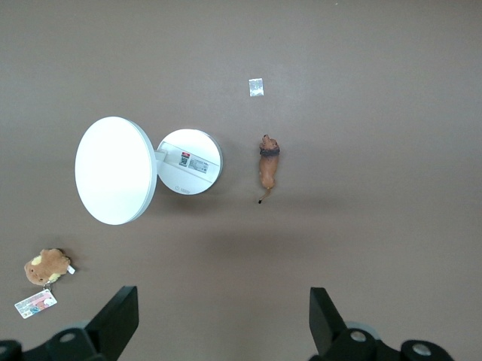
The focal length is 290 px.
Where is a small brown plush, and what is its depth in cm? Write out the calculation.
Position in the image: (50, 265)
Edges: (30, 281), (63, 253)
Size in the image = √((63 − 30)² + (281 − 253)²) = 43 px
Actual size ≈ 8.3 cm
Depth = focal length × actual size / size in the image = 290 × 8.3 / 43 = 56.0 cm
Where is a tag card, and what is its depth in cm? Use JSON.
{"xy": [41, 301], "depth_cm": 61.1}
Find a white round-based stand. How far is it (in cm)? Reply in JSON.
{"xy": [119, 165], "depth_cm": 31.4}
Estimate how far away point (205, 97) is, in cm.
53.0
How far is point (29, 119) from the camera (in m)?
0.553
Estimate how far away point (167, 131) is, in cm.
54.3
